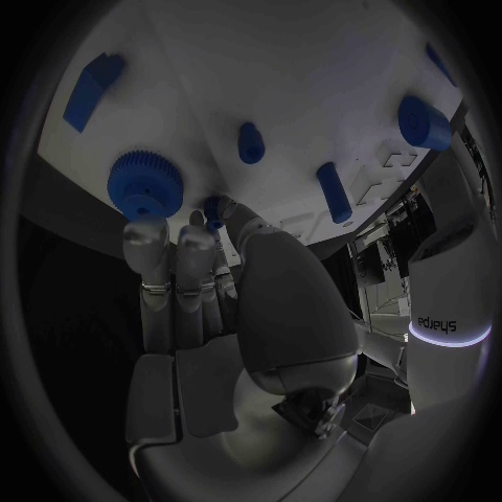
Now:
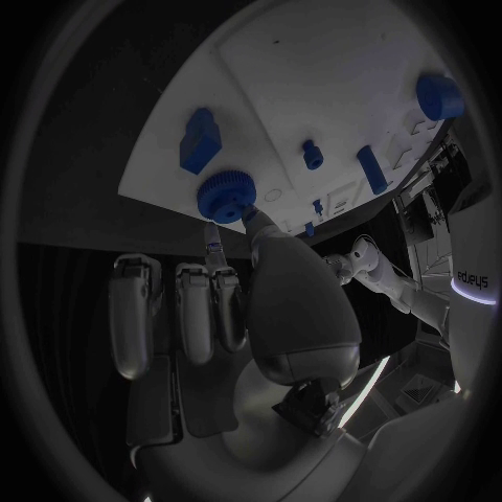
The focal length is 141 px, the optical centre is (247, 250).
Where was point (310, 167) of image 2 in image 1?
[244, 159]
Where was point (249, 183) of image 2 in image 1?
[169, 174]
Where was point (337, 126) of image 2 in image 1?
[294, 113]
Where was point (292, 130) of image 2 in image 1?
[222, 96]
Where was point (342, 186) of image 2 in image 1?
[297, 215]
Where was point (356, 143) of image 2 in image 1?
[318, 154]
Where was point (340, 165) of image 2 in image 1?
[295, 181]
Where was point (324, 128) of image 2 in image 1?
[274, 109]
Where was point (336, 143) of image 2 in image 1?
[291, 143]
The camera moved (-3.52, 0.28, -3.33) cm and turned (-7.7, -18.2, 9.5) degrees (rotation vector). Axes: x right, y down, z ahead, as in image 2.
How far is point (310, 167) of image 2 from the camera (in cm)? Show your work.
Match in image 1: (244, 159)
Lens distortion: too large to triangulate
Depth by eye ≈ 9.1 cm
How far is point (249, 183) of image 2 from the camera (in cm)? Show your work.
Match in image 1: (169, 174)
Lens distortion: too large to triangulate
Depth by eye ≈ 12.5 cm
